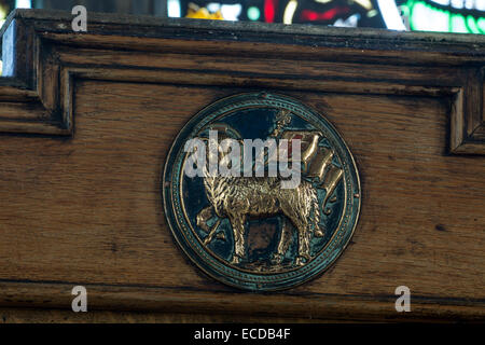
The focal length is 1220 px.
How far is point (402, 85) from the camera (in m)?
0.94
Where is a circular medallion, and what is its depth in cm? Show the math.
Location: (260, 192)
Endpoints: (193, 119), (329, 265)
Size in pixels = sqrt((329 - 193)^2 + (265 - 119)^2) = 200 px
True size: about 15.0 cm
Distance from the camera = focal length * true size / size in pixels = 1220 * 15.0 / 200 = 91.5 cm
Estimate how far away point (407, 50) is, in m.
0.93
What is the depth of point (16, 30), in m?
0.90
